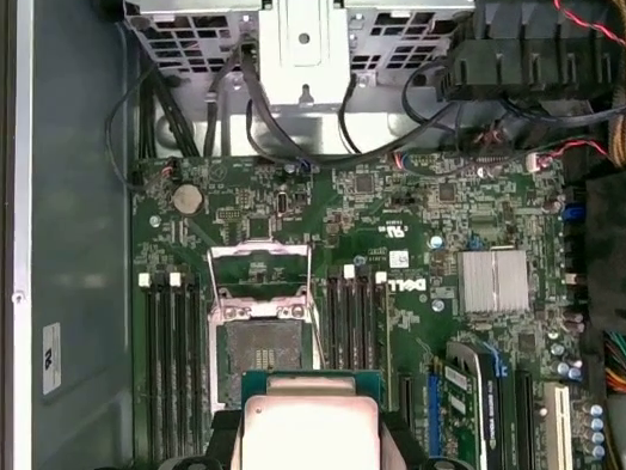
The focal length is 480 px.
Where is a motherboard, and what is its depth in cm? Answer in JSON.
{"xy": [422, 278], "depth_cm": 32.9}
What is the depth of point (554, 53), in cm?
26.1
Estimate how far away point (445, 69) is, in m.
0.280
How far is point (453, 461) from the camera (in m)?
0.113
